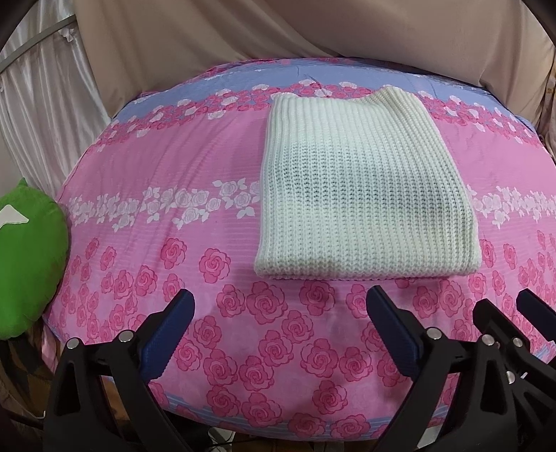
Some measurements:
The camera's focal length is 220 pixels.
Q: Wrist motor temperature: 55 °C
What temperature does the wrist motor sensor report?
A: The wrist motor sensor reports 55 °C.
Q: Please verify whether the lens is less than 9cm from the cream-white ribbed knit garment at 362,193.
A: no
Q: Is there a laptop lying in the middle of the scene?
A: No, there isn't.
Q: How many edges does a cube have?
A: A cube has 12 edges.
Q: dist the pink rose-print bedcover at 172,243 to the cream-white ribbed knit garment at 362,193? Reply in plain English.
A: In the real scene, the pink rose-print bedcover at 172,243 and the cream-white ribbed knit garment at 362,193 are separated by 22.0cm, point to point.
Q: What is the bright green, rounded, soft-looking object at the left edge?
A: A green cushion or bag
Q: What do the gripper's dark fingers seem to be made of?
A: Black plastic
